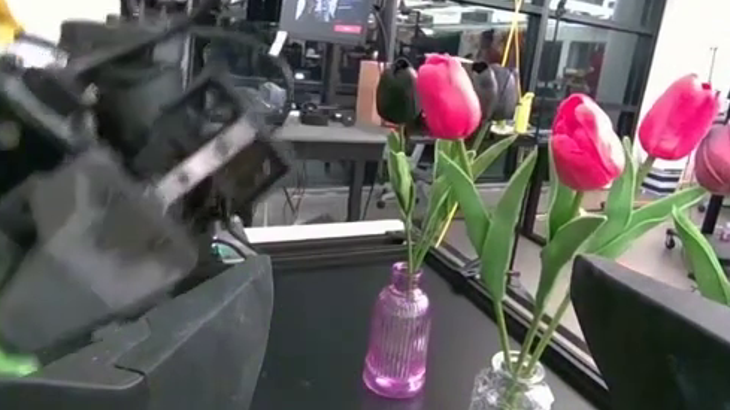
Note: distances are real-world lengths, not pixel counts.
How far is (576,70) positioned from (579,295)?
206.34 inches

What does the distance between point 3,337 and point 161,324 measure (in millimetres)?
88

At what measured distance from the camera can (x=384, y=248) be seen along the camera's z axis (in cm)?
83.3

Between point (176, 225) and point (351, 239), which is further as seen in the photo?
point (351, 239)

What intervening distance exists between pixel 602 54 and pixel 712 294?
521.5 centimetres

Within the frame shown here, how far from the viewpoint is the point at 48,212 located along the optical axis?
168mm

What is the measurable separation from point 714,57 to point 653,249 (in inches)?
97.24

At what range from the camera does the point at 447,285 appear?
0.738 metres

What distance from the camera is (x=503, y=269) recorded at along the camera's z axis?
30.4 centimetres

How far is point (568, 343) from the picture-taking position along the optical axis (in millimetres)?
568

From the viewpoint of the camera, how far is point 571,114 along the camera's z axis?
220mm

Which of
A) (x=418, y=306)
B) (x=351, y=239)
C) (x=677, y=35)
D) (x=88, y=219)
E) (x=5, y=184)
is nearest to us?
(x=88, y=219)

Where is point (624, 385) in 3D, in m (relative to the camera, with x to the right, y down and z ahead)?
(0.047, 0.033, 0.086)

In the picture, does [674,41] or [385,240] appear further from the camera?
[674,41]

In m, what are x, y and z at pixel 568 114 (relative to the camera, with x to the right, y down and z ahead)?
(0.095, -0.043, 0.221)

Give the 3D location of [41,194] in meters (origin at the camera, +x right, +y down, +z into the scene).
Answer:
(-0.112, -0.004, 0.172)

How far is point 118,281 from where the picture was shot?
0.550 ft

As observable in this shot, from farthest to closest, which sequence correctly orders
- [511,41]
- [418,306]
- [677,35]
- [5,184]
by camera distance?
1. [677,35]
2. [511,41]
3. [418,306]
4. [5,184]

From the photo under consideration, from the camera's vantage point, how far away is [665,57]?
15.442ft

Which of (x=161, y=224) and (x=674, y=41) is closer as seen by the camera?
(x=161, y=224)

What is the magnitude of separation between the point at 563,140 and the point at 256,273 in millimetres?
177

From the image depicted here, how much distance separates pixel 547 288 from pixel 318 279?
0.487 meters

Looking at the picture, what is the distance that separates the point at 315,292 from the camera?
685mm
